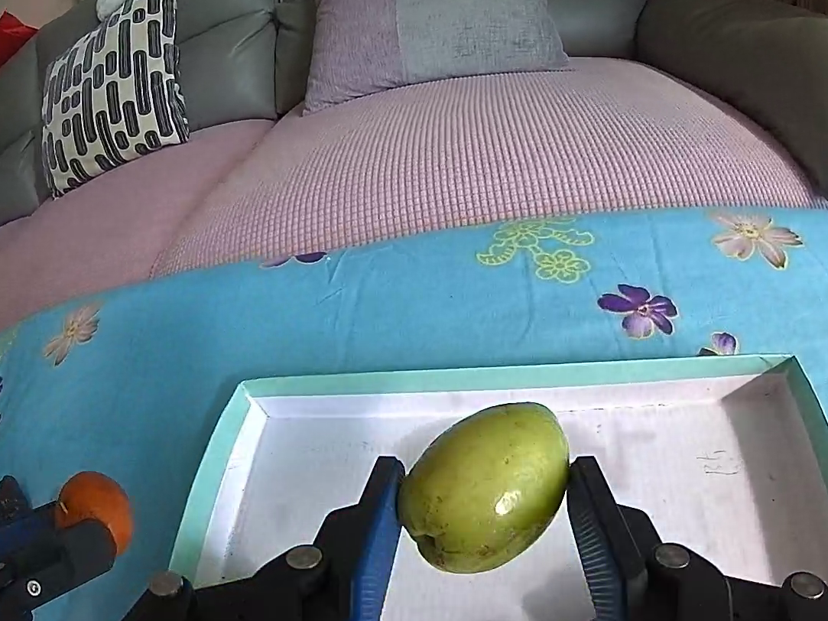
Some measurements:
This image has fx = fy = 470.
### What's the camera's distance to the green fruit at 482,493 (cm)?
10.6cm

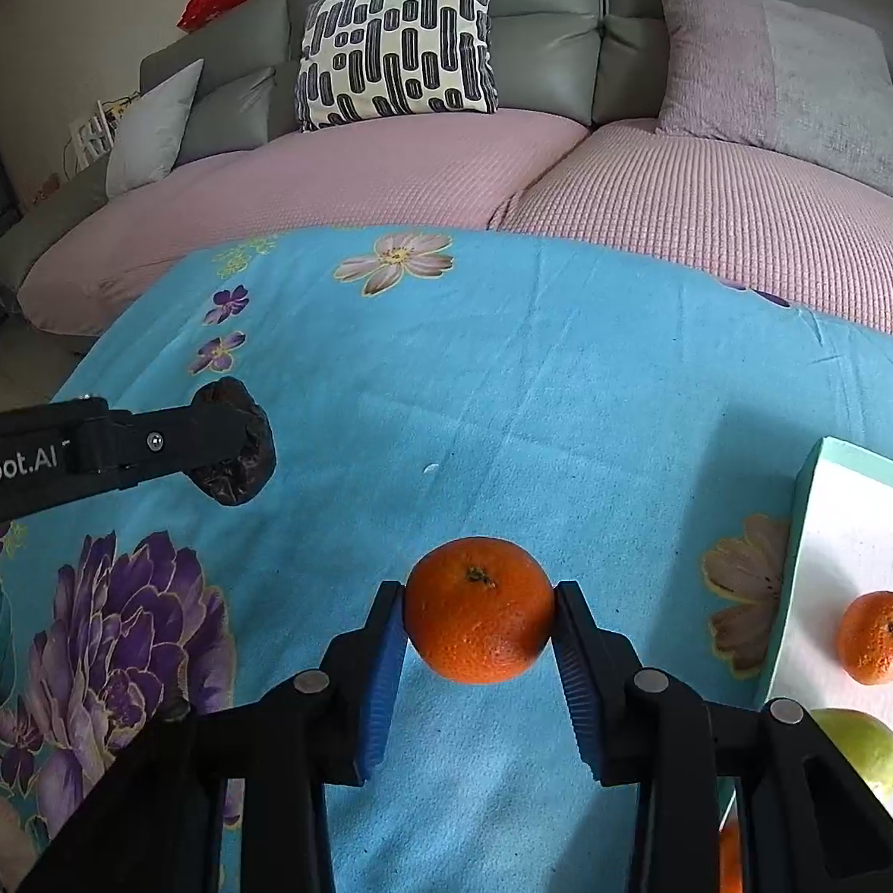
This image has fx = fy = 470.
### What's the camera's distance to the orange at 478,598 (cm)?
10.1cm

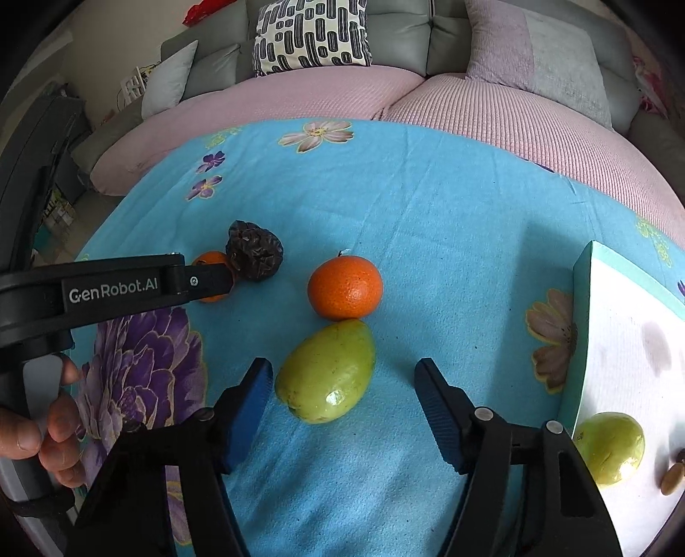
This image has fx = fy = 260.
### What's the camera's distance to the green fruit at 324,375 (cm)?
10.0cm

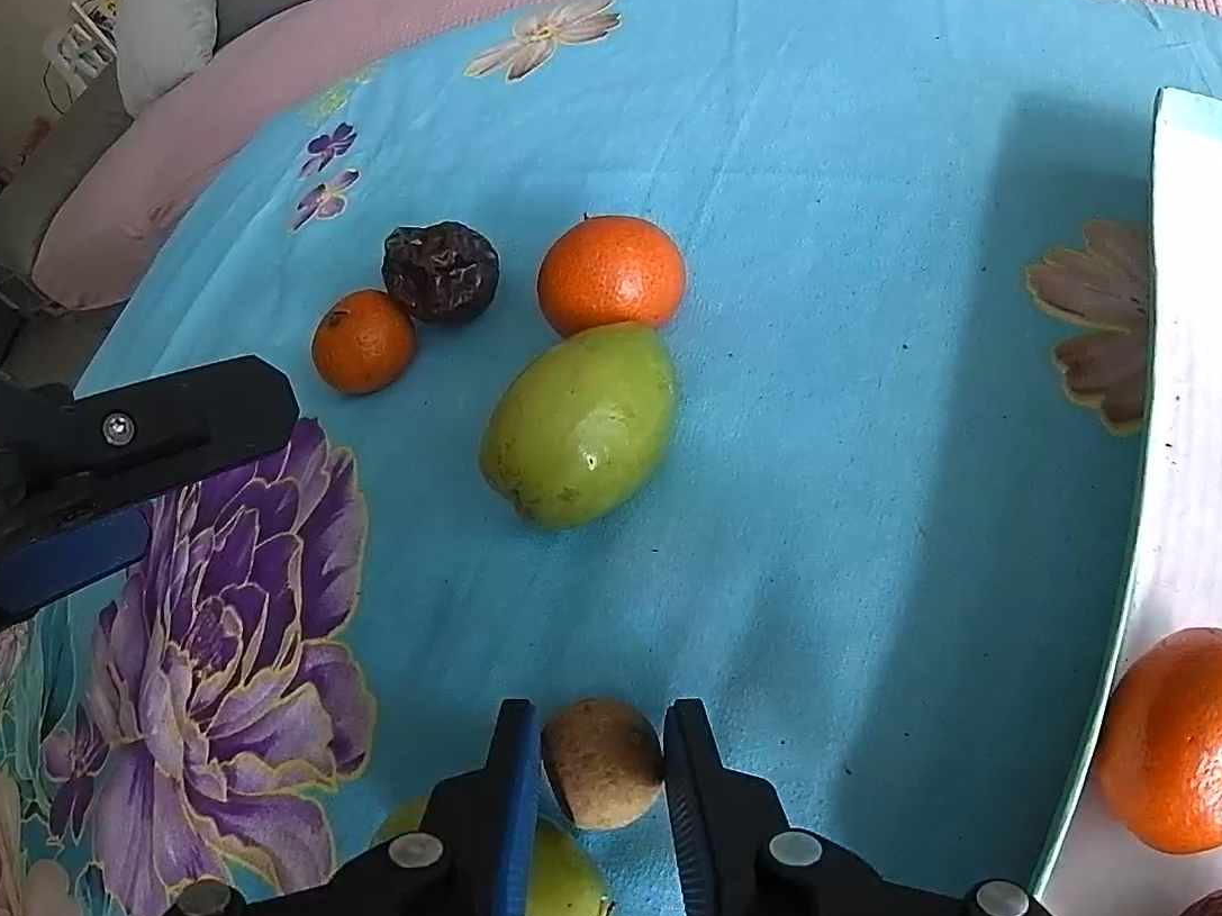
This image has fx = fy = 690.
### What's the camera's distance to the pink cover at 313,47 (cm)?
52.0cm

